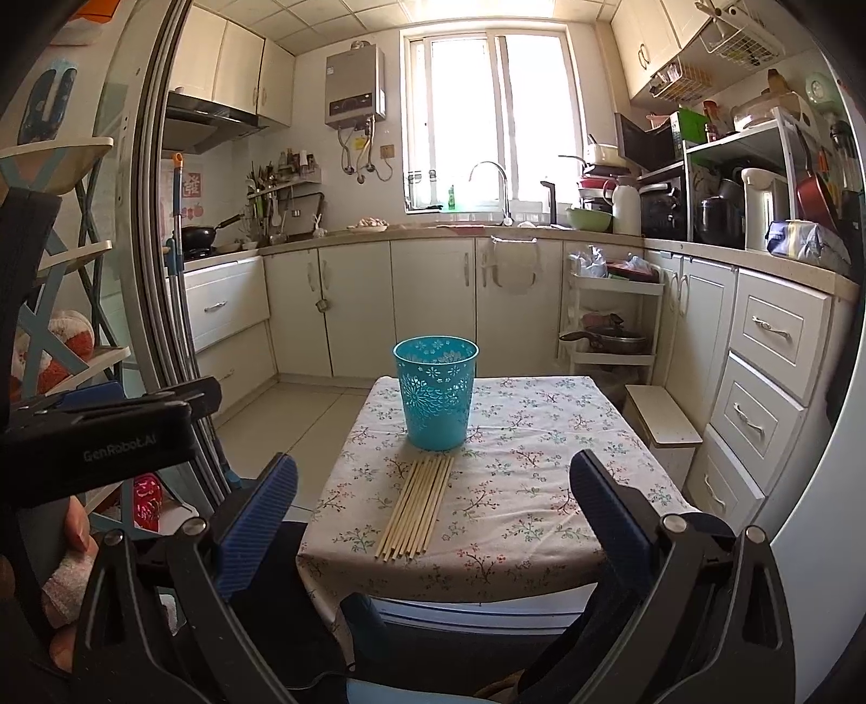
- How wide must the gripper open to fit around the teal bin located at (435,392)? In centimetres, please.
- Probably around 11.1 cm.
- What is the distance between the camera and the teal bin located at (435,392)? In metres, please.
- It's roughly 0.479 m from the lens.
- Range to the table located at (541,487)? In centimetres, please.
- Approximately 42.5 cm.
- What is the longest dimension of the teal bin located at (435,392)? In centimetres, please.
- Around 19.6 cm long.
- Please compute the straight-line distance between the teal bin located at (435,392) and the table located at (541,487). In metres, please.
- About 0.204 m, straight-line.
